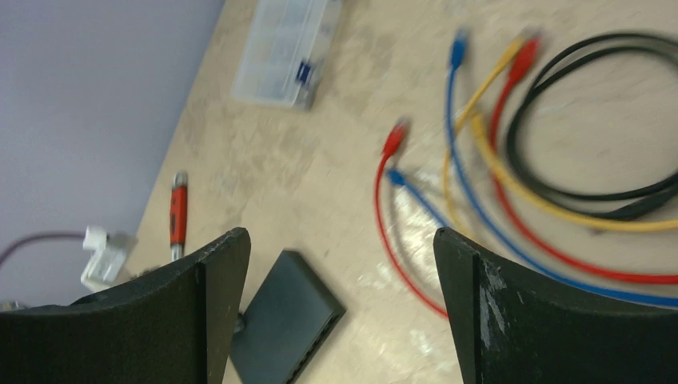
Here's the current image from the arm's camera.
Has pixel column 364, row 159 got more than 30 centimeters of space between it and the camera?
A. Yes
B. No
A
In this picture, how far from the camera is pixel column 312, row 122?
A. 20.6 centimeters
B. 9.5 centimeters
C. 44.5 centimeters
C
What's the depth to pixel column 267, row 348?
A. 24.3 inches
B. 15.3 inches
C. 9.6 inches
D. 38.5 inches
B
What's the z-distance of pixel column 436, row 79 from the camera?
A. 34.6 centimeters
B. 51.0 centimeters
A
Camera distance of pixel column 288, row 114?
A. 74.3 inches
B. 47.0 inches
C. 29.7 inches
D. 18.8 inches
D
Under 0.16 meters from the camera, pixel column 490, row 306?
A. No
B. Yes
B
